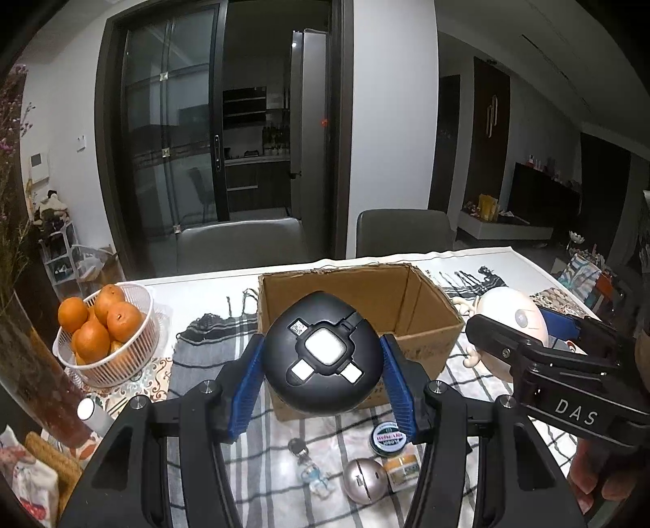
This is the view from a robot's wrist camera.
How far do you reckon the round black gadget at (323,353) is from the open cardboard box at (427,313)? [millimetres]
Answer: 283
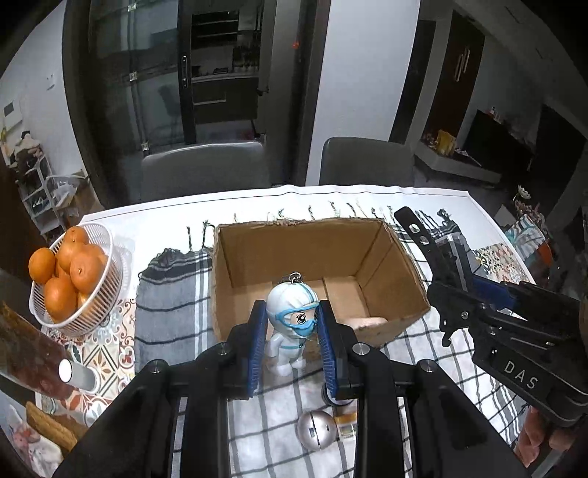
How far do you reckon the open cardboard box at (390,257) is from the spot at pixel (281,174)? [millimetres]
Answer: 1579
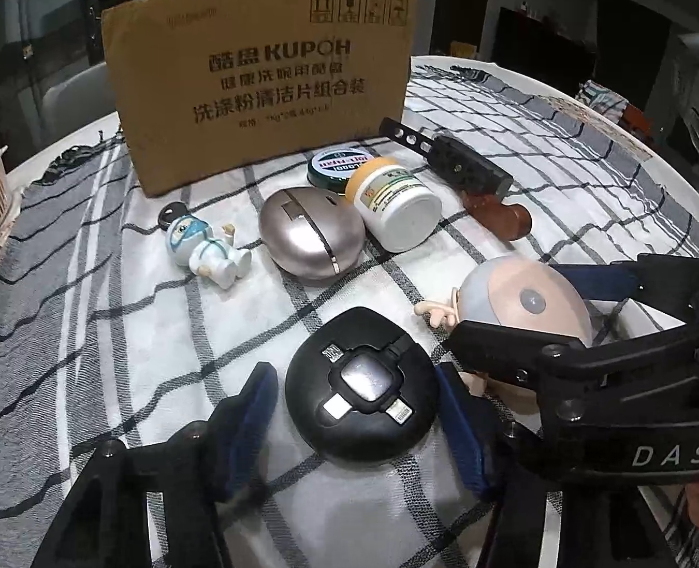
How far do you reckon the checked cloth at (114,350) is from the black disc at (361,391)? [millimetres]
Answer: 121
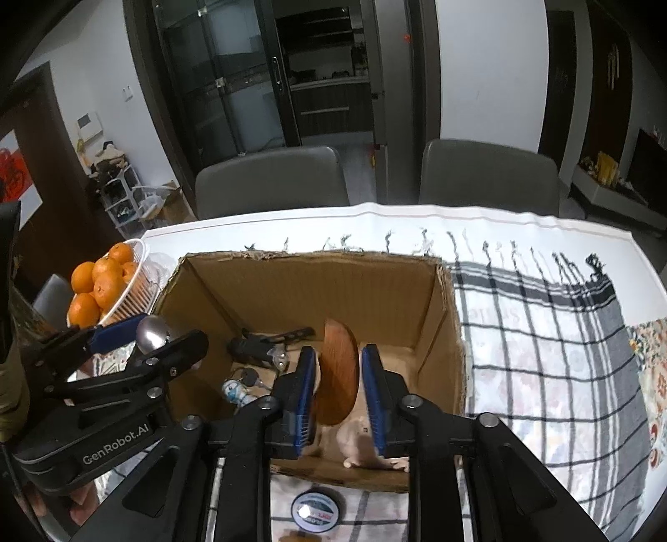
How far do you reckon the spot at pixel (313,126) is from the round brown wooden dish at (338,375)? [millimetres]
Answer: 3295
